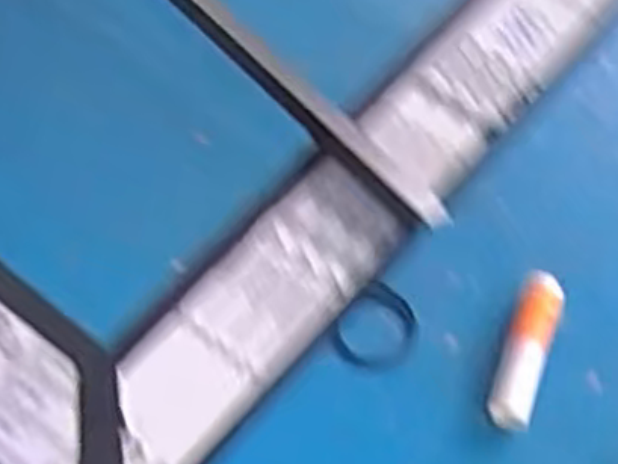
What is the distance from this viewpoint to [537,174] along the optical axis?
1.79m

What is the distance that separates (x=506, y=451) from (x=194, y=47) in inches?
33.19

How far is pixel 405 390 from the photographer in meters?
1.54

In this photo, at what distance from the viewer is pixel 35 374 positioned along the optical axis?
61.6 cm

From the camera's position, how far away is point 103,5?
6.151 ft

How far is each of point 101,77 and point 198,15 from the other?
1.24 m

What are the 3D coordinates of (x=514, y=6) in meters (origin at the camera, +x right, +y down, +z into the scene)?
(0.139, -0.153, 0.741)

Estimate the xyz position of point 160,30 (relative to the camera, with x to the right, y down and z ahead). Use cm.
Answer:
(-25.0, -34.0, 186.5)

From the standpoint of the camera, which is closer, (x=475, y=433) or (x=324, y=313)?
(x=324, y=313)

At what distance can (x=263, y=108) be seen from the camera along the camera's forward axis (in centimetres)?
181.2

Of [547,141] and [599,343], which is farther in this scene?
[547,141]

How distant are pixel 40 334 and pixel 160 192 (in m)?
1.33

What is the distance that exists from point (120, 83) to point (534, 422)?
92.4 centimetres

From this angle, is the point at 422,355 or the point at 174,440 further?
the point at 422,355

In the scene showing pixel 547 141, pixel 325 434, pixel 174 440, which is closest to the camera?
pixel 174 440

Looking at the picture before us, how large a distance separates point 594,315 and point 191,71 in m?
0.79

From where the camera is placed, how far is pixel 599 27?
2.402 ft

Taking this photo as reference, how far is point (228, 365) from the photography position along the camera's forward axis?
0.61 metres

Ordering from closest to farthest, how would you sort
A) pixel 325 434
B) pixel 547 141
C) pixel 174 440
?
pixel 174 440 < pixel 325 434 < pixel 547 141

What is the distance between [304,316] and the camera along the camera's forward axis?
24.92 inches

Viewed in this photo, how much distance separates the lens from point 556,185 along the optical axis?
178.3 centimetres

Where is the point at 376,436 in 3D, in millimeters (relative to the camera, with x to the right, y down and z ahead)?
(94, 282, 1511)

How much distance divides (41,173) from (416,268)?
0.78 metres
